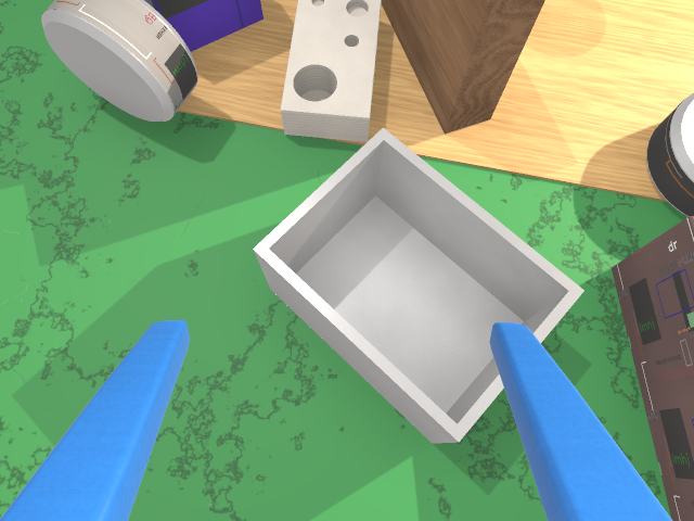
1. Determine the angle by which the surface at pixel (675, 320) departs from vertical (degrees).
0
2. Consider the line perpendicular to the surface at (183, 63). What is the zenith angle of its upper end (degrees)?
78
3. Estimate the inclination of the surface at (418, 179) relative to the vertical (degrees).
0
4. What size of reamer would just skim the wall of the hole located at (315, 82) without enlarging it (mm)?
28
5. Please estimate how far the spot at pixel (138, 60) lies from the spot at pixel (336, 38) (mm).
126
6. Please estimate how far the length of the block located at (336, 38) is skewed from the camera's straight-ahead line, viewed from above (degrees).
3
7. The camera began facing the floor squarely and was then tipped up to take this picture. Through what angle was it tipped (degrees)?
19
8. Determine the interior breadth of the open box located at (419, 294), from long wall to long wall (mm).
82
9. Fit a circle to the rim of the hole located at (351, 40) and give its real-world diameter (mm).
10
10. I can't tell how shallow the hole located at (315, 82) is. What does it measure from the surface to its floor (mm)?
26
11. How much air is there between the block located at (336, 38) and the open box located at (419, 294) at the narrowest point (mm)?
33
